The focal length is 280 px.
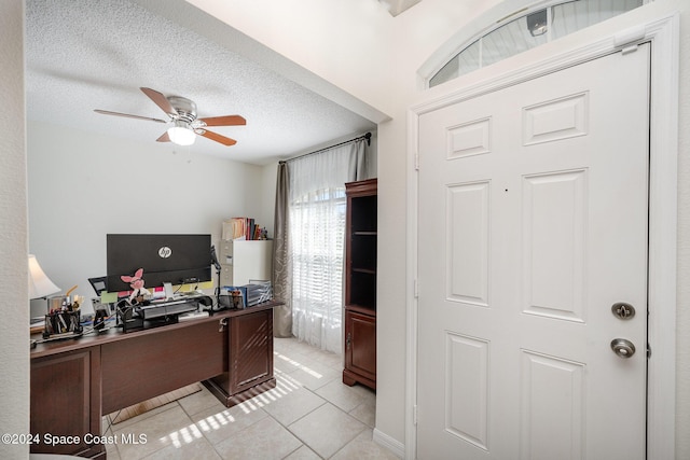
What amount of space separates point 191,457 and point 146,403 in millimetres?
907

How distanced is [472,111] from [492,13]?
0.47m

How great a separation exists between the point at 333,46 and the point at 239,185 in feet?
11.0

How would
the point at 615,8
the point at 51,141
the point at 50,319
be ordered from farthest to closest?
the point at 51,141, the point at 50,319, the point at 615,8

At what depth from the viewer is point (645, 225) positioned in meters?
1.01

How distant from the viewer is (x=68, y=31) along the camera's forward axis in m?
1.58

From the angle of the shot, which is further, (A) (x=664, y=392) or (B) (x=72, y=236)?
(B) (x=72, y=236)

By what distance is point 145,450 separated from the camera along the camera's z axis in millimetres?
1752

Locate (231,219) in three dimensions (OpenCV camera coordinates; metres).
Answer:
(-1.63, -0.15, 3.96)

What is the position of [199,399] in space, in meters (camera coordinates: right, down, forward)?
(-1.22, 1.42, 2.32)

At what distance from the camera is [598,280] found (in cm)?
110

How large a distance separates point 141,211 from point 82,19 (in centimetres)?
244

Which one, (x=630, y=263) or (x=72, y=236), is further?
(x=72, y=236)

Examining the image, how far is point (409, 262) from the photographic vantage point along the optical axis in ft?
5.33

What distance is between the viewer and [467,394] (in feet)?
4.66

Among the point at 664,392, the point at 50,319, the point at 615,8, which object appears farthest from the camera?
the point at 50,319

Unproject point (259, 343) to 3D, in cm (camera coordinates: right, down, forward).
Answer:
(-76, 100, 244)

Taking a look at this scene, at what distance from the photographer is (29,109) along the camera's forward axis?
98.5 inches

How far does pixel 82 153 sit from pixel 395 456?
165 inches

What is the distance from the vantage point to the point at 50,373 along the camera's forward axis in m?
1.52

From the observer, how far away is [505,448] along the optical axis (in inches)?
51.6

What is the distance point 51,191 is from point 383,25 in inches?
143

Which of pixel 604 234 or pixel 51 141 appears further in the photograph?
pixel 51 141
